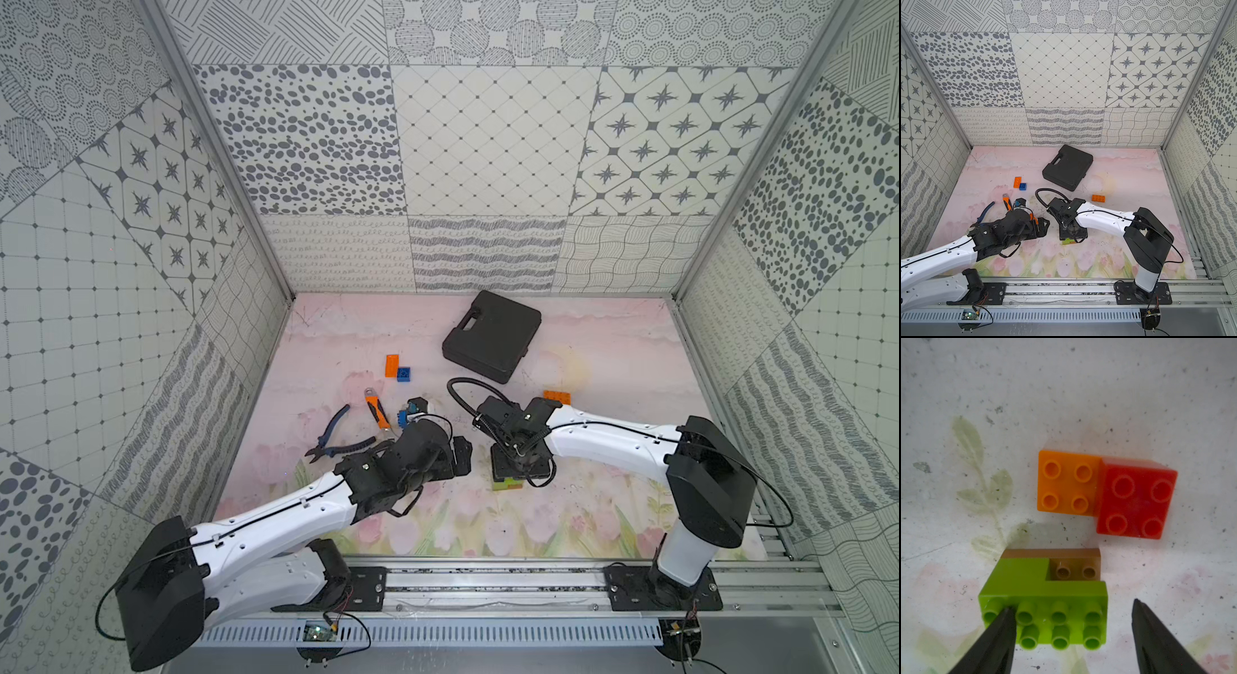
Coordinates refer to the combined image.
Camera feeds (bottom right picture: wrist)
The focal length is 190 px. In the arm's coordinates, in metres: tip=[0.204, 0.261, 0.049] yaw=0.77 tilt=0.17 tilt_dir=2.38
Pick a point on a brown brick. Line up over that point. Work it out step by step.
Brown brick: pixel (1075, 571)
Going straight down, the gripper lands at: (1074, 615)
Error right in the image ≈ 0.001 m
Error up in the image ≈ 0.005 m
Image right, in the arm's axes = (cos(yaw), sin(yaw)) = (cos(0.77), sin(0.77)) = (0.718, 0.696)
Image up, in the arm's axes = (-sin(yaw), cos(yaw)) = (-0.696, 0.718)
Move = error right × image right + error up × image up = 0.001 × (0.718, 0.696) + 0.005 × (-0.696, 0.718) = (-0.003, 0.004) m
Goal = tip + move = (0.204, 0.261) + (-0.003, 0.004) = (0.201, 0.265) m
Distance to move = √((-0.003)² + 0.004²) = 0.005 m
Lined up before the move (within 0.02 m)? 0.005 < 0.02, so yes
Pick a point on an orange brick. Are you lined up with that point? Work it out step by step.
Orange brick: pixel (1067, 483)
Going straight down, the gripper lands at: (1074, 615)
Error right in the image ≈ -0.004 m
Error up in the image ≈ 0.057 m
Image right, in the arm's axes = (cos(yaw), sin(yaw)) = (cos(0.77), sin(0.77)) = (0.718, 0.696)
Image up, in the arm's axes = (-sin(yaw), cos(yaw)) = (-0.696, 0.718)
Move = error right × image right + error up × image up = -0.004 × (0.718, 0.696) + 0.057 × (-0.696, 0.718) = (-0.043, 0.038) m
Goal = tip + move = (0.204, 0.261) + (-0.043, 0.038) = (0.161, 0.299) m
Distance to move = √((-0.043)² + 0.038²) = 0.057 m
Lined up (within 0.02 m)? 0.057 ≥ 0.02, so no
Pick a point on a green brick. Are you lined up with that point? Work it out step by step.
Green brick: pixel (1044, 605)
Going straight down, the gripper lands at: (1074, 615)
Error right in the image ≈ -0.014 m
Error up in the image ≈ 0.007 m
Image right, in the arm's axes = (cos(yaw), sin(yaw)) = (cos(0.77), sin(0.77)) = (0.718, 0.696)
Image up, in the arm's axes = (-sin(yaw), cos(yaw)) = (-0.696, 0.718)
Move = error right × image right + error up × image up = -0.014 × (0.718, 0.696) + 0.007 × (-0.696, 0.718) = (-0.015, -0.005) m
Goal = tip + move = (0.204, 0.261) + (-0.015, -0.005) = (0.189, 0.256) m
Distance to move = √((-0.015)² + (-0.005)²) = 0.016 m
Lined up (within 0.02 m)? 0.016 < 0.02, so yes
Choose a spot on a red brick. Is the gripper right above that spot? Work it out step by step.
Red brick: pixel (1136, 498)
Going straight down, the gripper lands at: (1074, 615)
Error right in the image ≈ 0.027 m
Error up in the image ≈ 0.055 m
Image right, in the arm's axes = (cos(yaw), sin(yaw)) = (cos(0.77), sin(0.77)) = (0.718, 0.696)
Image up, in the arm's axes = (-sin(yaw), cos(yaw)) = (-0.696, 0.718)
Move = error right × image right + error up × image up = 0.027 × (0.718, 0.696) + 0.055 × (-0.696, 0.718) = (-0.019, 0.058) m
Goal = tip + move = (0.204, 0.261) + (-0.019, 0.058) = (0.185, 0.319) m
Distance to move = √((-0.019)² + 0.058²) = 0.061 m
Lined up (within 0.02 m)? 0.061 ≥ 0.02, so no
